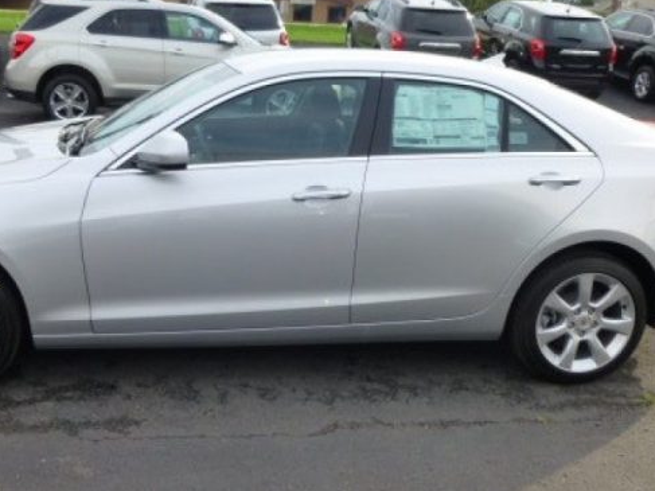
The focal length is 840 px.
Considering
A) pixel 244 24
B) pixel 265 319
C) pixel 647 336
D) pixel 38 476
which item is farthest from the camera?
pixel 244 24

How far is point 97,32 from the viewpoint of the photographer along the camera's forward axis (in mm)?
10817

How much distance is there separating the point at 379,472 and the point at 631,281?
5.34ft

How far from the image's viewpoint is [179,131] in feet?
12.4

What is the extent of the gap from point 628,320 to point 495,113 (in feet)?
3.94

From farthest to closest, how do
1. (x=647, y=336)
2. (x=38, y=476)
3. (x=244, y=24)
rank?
(x=244, y=24) → (x=647, y=336) → (x=38, y=476)

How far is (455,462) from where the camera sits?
3565 millimetres

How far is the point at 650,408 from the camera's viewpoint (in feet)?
13.6

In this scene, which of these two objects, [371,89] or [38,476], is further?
[371,89]

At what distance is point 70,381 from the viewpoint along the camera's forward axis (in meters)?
3.99

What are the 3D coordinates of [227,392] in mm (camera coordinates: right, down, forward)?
(-478, 701, 4009)

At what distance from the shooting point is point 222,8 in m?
13.9

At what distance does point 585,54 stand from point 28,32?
31.3 feet

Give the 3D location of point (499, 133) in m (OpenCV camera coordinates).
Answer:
(0.82, -0.54, 4.09)

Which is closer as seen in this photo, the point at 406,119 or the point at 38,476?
the point at 38,476

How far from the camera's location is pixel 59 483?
3.20 m

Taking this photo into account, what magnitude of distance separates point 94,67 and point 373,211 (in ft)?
26.1

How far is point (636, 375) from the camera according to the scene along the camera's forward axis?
448 cm

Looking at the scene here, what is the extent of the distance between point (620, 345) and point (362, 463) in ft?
5.14

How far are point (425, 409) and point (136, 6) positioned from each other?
8576 mm

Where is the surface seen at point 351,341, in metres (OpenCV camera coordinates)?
(0.11, 0.46, 4.06)

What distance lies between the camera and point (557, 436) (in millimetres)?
3829

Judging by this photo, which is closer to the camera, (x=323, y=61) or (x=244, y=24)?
(x=323, y=61)
